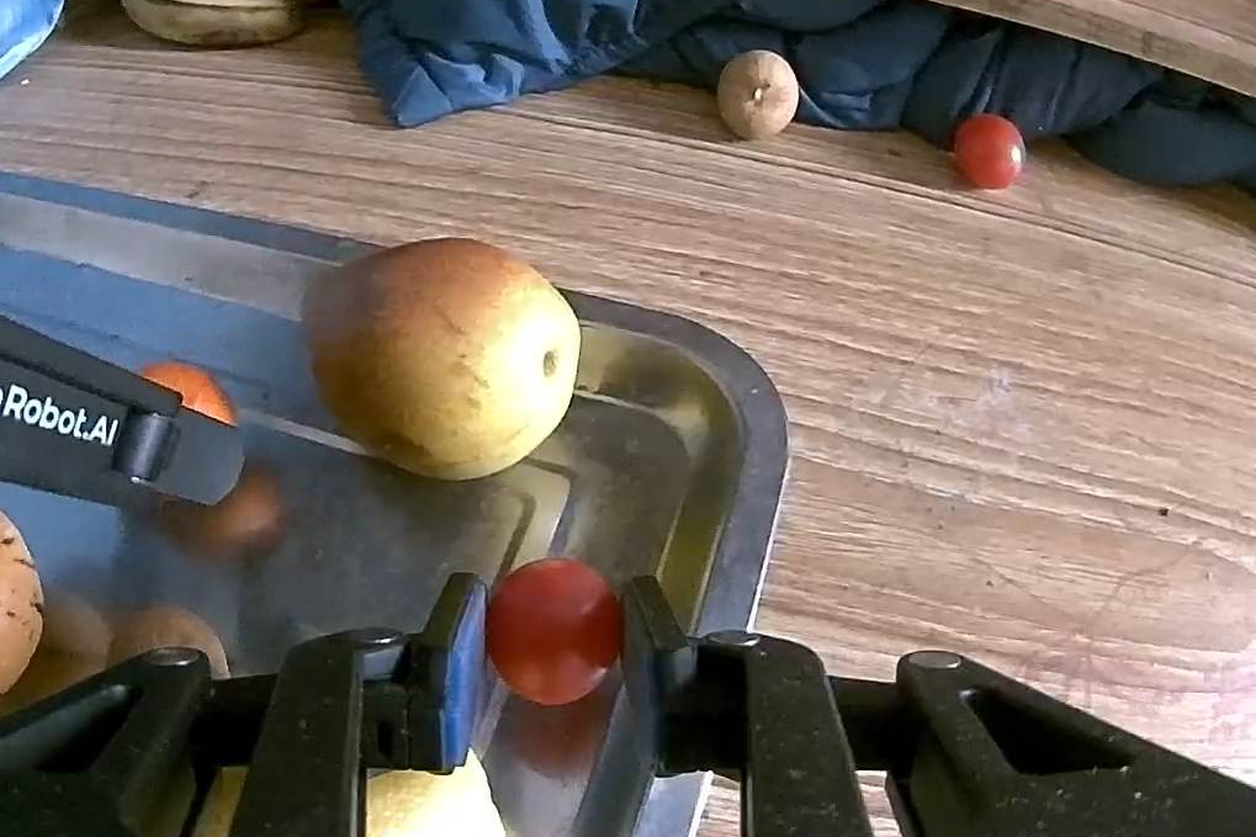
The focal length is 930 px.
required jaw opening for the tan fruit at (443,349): 0.058 m
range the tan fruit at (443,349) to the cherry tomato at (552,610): 0.062 m
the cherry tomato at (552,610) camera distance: 0.142 m
